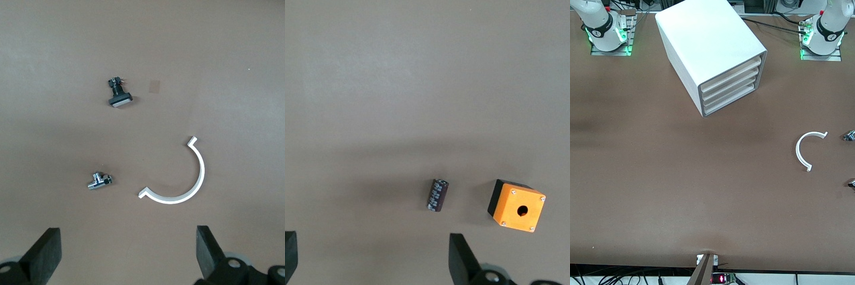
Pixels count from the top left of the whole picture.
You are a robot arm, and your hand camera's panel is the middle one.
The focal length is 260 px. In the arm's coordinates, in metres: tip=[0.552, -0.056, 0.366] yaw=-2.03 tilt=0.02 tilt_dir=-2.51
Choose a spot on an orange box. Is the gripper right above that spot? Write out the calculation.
Orange box: pixel (516, 207)
Spot straight below the gripper: (382, 152)
Error right in the picture ≈ 0.250 m
Error up in the picture ≈ -0.100 m
Picture right, in the arm's axes = (cos(yaw), sin(yaw)) = (cos(-2.03), sin(-2.03)) = (-0.443, -0.896)
Picture up, in the arm's axes = (-sin(yaw), cos(yaw)) = (0.896, -0.443)
Move = error right × picture right + error up × picture up = 0.250 × (-0.443, -0.896) + (-0.100) × (0.896, -0.443) = (-0.200, -0.180) m
Target = tip + move = (0.552, -0.056) + (-0.200, -0.180) = (0.352, -0.236) m
Distance to move = √((-0.200)² + (-0.180)²) = 0.269 m
Lined up (within 0.02 m)? 0.269 ≥ 0.02, so no
